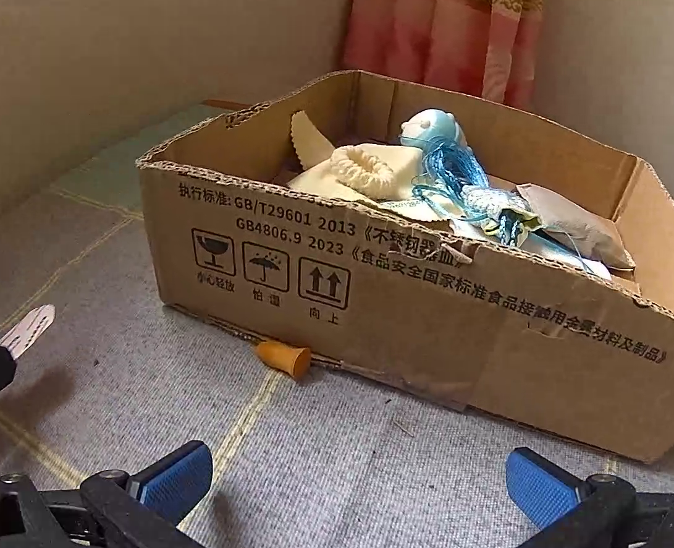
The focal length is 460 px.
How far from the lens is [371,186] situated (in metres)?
0.265

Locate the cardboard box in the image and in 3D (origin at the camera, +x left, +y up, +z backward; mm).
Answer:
(438,313), at (-36, -14, -159)

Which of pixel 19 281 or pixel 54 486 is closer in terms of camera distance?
pixel 54 486

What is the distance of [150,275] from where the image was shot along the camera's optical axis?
23.6 cm

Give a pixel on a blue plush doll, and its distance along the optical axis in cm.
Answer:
(435, 131), 31.4 cm

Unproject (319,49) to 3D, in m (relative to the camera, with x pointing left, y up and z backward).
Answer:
(0.033, 0.376, -0.703)

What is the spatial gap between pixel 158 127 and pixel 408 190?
26.2 cm

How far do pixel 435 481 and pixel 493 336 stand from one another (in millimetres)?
59

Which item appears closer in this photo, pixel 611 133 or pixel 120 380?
pixel 120 380

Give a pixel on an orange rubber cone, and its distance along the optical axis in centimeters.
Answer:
[285,358], 18.7 centimeters

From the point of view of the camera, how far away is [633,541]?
6.9 centimetres

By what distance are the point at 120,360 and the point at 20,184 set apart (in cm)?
22.4

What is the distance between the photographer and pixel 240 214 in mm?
167

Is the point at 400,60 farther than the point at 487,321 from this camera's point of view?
Yes

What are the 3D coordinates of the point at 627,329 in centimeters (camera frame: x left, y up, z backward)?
(-9.7, -1.6, -13.2)

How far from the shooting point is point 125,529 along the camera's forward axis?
6.2 cm

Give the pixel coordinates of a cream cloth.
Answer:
(364,171)

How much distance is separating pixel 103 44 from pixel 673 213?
447 millimetres

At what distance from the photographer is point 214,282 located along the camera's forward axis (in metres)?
0.193

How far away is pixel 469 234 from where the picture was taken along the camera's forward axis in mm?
248

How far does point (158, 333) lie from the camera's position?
0.203m
